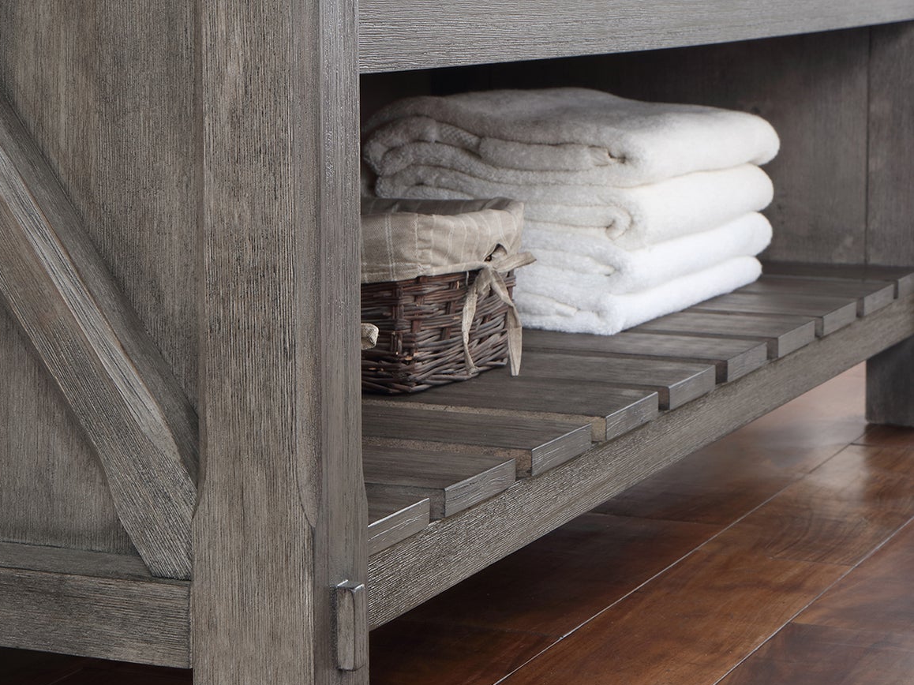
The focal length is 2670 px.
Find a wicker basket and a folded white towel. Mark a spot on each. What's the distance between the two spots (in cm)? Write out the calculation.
Wicker basket: at (439, 290), depth ≈ 204.0 cm
Folded white towel: at (570, 136), depth ≈ 221.3 cm
Offset in the image plane ≈ 18.6 cm
Depth offset = 221.3 - 204.0 = 17.3 cm
Total distance = √(offset in the image plane² + depth offset²) = √(18.6² + 17.3²) = 25.4 cm
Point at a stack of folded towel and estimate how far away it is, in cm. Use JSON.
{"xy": [593, 194], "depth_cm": 220.1}
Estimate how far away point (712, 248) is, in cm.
236.6
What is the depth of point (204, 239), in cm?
158.3
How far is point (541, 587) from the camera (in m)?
2.16
